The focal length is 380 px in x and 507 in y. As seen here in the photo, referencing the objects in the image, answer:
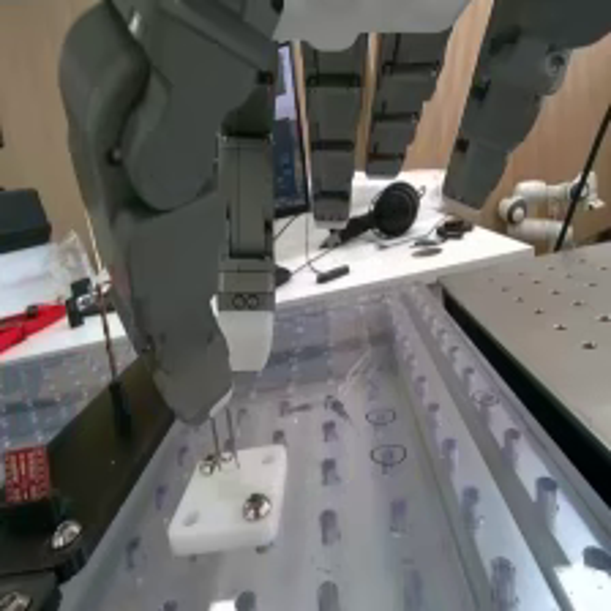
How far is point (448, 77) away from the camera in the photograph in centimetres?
222.5

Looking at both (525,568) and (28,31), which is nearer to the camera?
(525,568)

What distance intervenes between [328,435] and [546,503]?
0.087m

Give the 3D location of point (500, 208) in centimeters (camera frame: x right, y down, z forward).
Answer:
(118.2, -44.5, 229.9)

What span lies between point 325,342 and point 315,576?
0.537 feet

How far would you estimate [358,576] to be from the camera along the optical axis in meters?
0.111

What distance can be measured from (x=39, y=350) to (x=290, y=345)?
0.659 meters

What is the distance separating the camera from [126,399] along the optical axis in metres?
0.224

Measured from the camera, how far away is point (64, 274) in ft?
3.596

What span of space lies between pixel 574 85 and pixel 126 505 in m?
2.959

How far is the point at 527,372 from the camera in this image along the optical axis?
18.8cm

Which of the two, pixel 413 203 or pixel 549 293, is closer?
pixel 549 293

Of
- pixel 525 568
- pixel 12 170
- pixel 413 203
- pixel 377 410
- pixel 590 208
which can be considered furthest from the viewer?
pixel 12 170

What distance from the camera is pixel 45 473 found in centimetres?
15.2

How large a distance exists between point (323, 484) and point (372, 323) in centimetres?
15.1

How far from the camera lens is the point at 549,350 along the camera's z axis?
0.655 ft

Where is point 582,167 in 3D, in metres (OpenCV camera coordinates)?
(1.759, -0.663, 2.386)

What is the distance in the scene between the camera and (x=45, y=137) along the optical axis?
254.9 cm

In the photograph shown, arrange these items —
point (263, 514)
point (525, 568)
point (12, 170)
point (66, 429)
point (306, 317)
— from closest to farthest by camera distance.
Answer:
point (525, 568) < point (263, 514) < point (66, 429) < point (306, 317) < point (12, 170)

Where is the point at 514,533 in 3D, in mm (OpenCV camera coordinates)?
(63, 53, 113)

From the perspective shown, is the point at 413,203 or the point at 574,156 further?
the point at 574,156

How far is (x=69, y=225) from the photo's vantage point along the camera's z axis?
8.707 ft

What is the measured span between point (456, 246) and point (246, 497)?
672 mm
